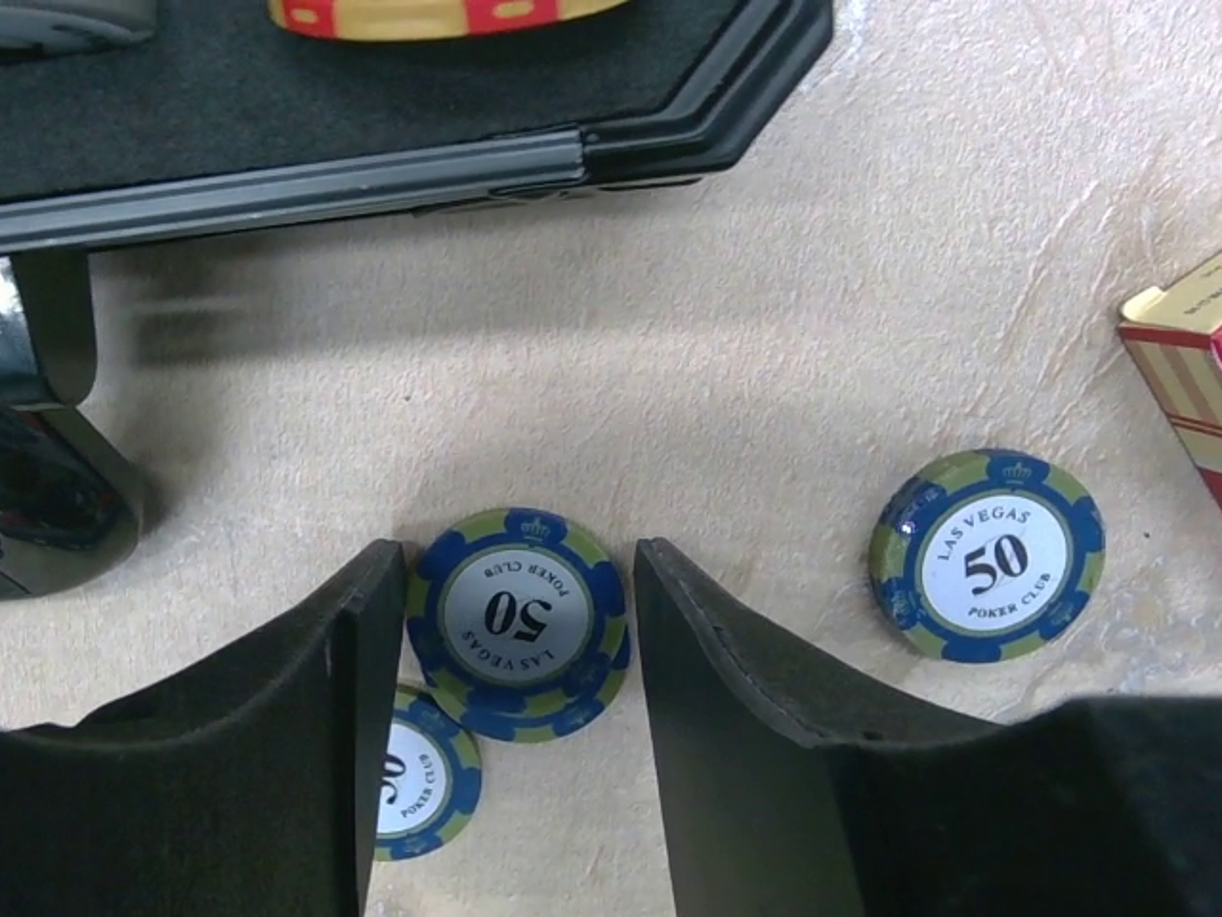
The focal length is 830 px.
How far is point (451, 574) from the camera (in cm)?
14.7
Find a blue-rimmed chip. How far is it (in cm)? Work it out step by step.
Location: (988, 533)
Edges: (906, 636), (1068, 474)
Apparent size = √((1068 − 906)² + (636 − 474)²) = 229 px
Real size ≈ 3.9 cm
Distance = focal length × real size ÷ apparent size = 830 × 3.9 ÷ 229 = 14.1 cm
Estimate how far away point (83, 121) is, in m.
0.08
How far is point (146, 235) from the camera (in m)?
0.09
